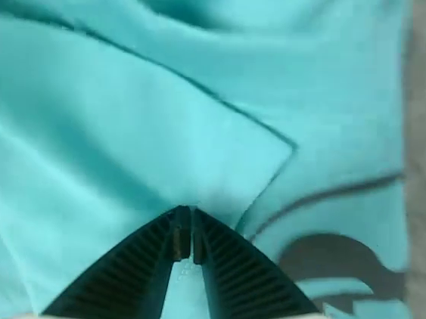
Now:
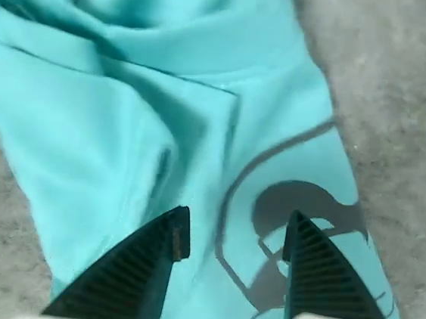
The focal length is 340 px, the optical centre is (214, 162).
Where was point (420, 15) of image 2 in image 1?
out of view
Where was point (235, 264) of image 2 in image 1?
hidden
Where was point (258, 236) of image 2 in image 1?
hidden
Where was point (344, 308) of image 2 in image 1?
on the gripper
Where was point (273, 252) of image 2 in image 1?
hidden
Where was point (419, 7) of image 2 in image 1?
out of view
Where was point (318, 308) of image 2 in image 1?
on the gripper
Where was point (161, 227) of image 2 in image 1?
on the gripper
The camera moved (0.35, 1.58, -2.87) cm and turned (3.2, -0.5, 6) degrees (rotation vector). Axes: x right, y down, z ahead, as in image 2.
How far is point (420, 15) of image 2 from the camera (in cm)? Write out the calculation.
In image 1: out of view, so can't triangulate
Depth by eye ≈ 12.7 cm
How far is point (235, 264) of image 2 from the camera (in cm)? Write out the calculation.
In image 1: hidden, so can't triangulate
Depth by eye ≈ 16.5 cm
